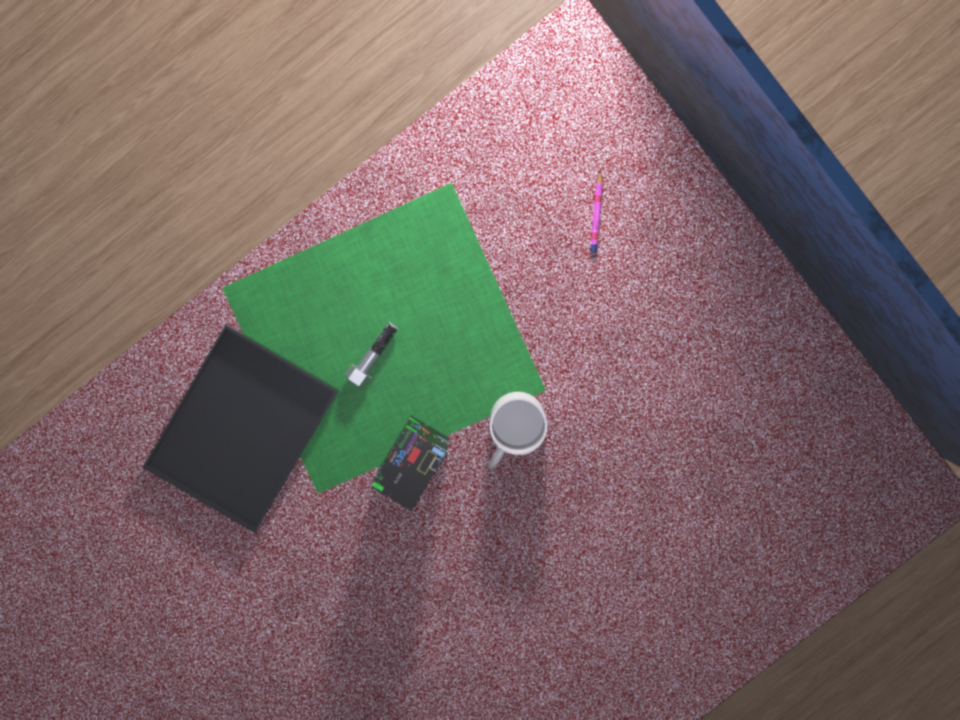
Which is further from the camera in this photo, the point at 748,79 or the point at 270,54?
the point at 270,54

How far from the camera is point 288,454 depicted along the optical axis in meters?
2.768

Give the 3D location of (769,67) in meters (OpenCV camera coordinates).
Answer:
(0.505, -0.510, 3.366)

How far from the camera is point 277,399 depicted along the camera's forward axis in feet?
9.062

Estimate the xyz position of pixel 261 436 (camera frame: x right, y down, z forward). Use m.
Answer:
(-0.313, 0.110, 2.767)

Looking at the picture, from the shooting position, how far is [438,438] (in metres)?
2.691

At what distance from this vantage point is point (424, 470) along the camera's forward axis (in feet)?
8.533

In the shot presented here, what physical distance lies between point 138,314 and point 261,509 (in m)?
0.756

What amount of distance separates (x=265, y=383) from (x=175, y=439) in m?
0.153

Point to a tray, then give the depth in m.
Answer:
(240,428), 2.766 m

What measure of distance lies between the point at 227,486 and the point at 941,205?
1.397 metres

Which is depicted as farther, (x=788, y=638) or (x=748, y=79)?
(x=788, y=638)

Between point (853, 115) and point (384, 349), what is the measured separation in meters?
1.089

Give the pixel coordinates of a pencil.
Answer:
[596, 214]

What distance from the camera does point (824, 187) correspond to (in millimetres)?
2306

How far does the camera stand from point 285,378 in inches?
108.65

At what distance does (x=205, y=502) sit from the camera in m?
2.753

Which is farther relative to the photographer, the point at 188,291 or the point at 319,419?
the point at 188,291

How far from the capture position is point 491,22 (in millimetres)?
3363
